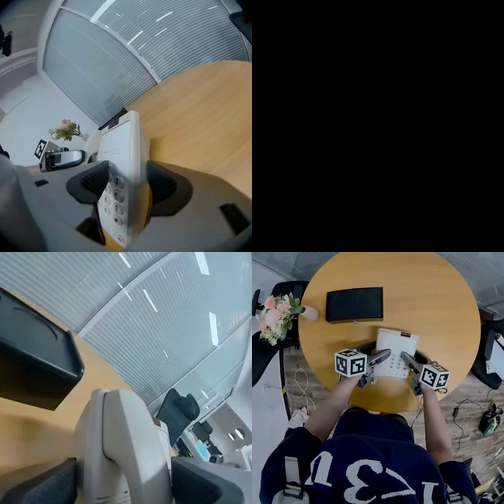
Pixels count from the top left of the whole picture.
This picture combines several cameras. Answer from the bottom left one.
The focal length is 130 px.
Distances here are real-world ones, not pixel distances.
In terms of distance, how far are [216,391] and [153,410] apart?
69.22 inches

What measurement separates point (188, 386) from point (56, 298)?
1.649m

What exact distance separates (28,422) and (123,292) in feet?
2.362

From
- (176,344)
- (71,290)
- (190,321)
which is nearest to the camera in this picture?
(71,290)

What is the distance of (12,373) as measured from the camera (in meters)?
0.113

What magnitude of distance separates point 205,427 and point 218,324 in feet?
7.148

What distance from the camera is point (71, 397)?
23.6 centimetres

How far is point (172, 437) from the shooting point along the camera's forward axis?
1148 mm

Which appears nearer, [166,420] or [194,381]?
[166,420]

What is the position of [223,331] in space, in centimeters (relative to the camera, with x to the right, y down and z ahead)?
(100.9, -51.9, 118.7)

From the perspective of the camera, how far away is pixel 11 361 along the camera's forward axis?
0.105m

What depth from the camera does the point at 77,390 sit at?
0.891 feet

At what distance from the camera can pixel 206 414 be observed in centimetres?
346.9

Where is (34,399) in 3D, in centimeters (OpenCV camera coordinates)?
(-11.7, 2.4, 14.6)

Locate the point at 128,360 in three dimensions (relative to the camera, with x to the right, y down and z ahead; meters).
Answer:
(0.016, -0.131, 0.960)

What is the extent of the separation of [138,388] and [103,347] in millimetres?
559

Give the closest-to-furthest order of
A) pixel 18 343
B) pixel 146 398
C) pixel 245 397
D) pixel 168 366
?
pixel 18 343 < pixel 168 366 < pixel 146 398 < pixel 245 397

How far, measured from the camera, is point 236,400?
3.503 m

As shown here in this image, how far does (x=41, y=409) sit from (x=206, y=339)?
1416 millimetres

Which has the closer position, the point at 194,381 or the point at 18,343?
the point at 18,343

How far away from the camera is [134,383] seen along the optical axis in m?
1.162

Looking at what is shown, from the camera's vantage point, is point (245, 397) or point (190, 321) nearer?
point (190, 321)

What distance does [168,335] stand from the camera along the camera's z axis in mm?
958
